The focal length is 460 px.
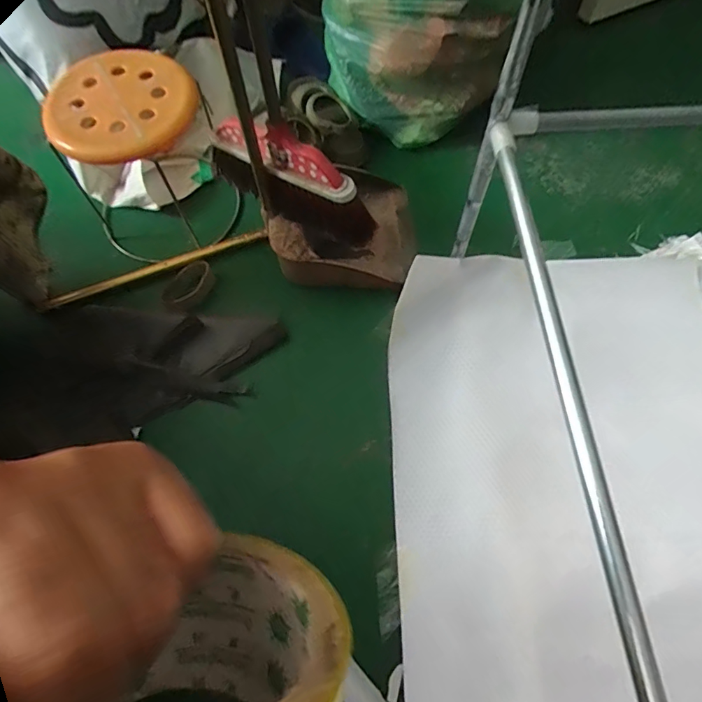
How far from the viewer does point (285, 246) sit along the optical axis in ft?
2.582

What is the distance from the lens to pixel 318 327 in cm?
84.0

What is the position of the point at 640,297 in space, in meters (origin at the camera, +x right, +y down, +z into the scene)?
(0.266, -0.049, 0.425)

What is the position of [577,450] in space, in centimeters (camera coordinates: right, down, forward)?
(9.8, 4.3, 20.0)

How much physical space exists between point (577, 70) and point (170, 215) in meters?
1.322

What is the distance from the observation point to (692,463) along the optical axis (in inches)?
14.44

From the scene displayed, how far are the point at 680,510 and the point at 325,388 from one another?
0.604 m

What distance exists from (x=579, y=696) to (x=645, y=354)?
0.889 feet

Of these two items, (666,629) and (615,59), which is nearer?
(666,629)

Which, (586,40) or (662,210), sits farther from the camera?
(586,40)

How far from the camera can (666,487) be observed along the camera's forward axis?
36.6 centimetres

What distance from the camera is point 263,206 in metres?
0.798

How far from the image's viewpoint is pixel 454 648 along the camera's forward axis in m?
0.323

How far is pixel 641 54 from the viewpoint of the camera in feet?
4.615

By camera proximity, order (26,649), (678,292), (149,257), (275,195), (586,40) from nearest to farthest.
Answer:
(26,649), (678,292), (275,195), (149,257), (586,40)

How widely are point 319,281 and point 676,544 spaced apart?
0.635 metres

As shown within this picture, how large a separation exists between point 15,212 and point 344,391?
61.0 centimetres

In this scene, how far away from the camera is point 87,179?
0.981 meters

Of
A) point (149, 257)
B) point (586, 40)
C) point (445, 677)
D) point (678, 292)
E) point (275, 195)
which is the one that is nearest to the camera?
point (445, 677)

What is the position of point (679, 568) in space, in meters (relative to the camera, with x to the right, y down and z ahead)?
(0.244, 0.161, 0.342)

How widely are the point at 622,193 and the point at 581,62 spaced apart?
71.9 centimetres

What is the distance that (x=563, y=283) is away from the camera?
1.415 feet
